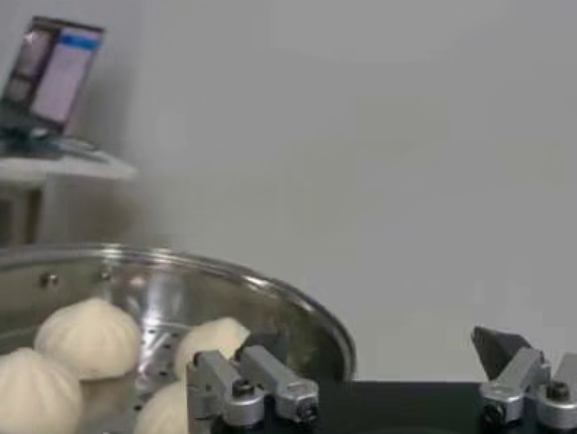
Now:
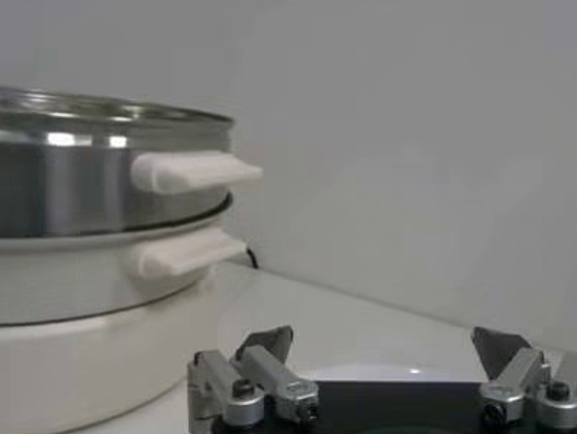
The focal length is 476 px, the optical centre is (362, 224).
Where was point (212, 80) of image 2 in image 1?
[362, 232]
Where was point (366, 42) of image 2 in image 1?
[549, 240]
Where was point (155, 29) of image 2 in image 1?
[318, 166]
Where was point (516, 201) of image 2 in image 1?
out of view
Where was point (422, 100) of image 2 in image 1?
out of view
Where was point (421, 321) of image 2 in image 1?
out of view
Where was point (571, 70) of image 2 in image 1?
out of view
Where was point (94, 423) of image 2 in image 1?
out of view
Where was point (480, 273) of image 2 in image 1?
out of view
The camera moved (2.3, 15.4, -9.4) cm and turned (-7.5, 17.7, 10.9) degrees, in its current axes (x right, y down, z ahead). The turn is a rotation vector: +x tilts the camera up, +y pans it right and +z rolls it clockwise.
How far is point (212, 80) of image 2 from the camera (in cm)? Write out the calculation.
Match in image 1: (362, 232)
Lens distortion: small
Without the rotation = (362, 232) rotated by (7.5, -17.7, -10.9) degrees = (206, 183)
Shift in y = 183 − 80 = 103 px
Pixels from centre = 183 − 224 = -41 px
Depth = (focal length × move down − pixels from centre × move ahead) / shift = (476 × 15.4 − (-41) × (-9.4)) / 103 = (7330.4 − 385.4) / 103 = 6945 / 103 = 67.4 cm
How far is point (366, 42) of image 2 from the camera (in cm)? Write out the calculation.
Match in image 1: (549, 240)
Lens distortion: small
Without the rotation = (549, 240) rotated by (7.5, -17.7, -10.9) degrees = (389, 158)
Shift in y = 158 − 42 = 116 px
Pixels from centre = 158 − 224 = -66 px
Depth = (focal length × move down − pixels from centre × move ahead) / shift = (476 × 15.4 − (-66) × (-9.4)) / 116 = (7330.4 − 620.4) / 116 = 6710 / 116 = 57.8 cm
